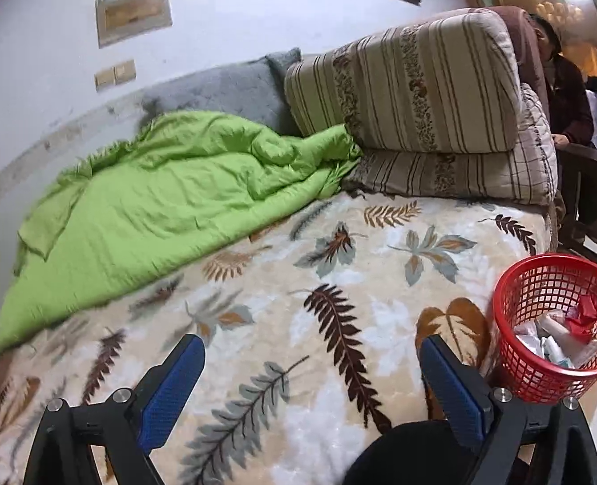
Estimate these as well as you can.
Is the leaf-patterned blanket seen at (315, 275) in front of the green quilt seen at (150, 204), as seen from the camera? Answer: Yes
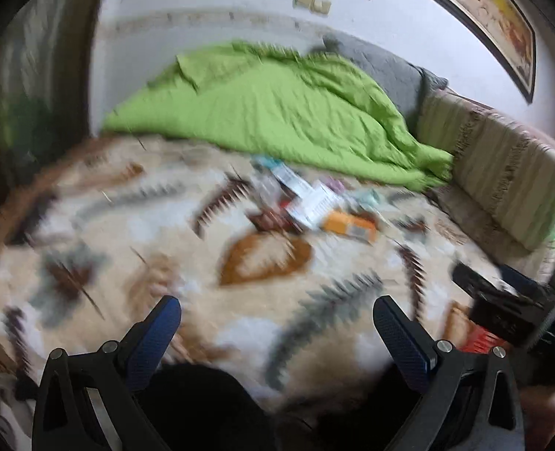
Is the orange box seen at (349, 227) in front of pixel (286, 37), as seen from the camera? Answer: Yes
